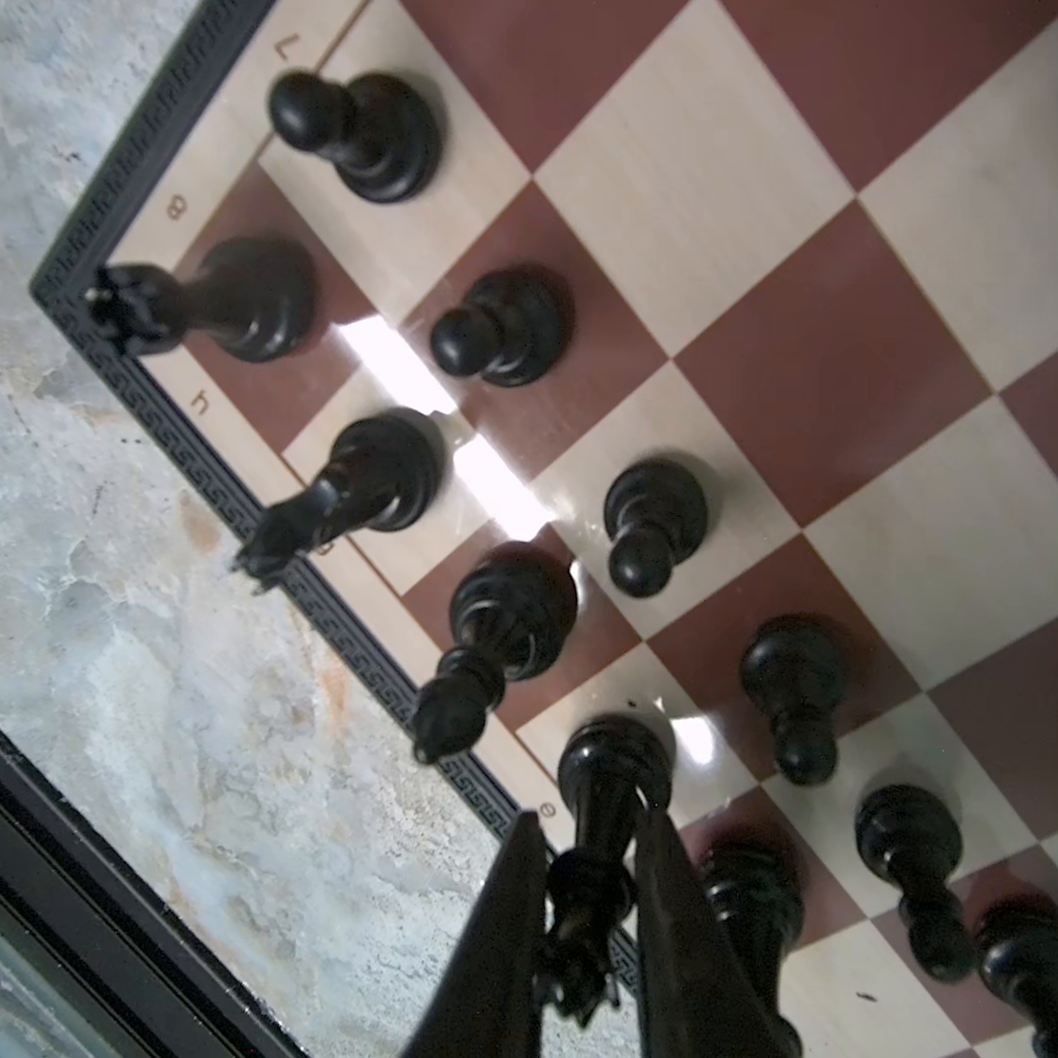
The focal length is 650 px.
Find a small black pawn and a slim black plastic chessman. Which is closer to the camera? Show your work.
Small black pawn: at (367, 124), depth ~ 8.0 cm
Slim black plastic chessman: at (513, 604), depth ~ 10.1 cm
Compare the depths: 8.0 < 10.1
Closer: small black pawn
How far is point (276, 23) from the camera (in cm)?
9.3
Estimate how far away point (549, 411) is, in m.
0.100
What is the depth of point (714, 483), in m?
0.098
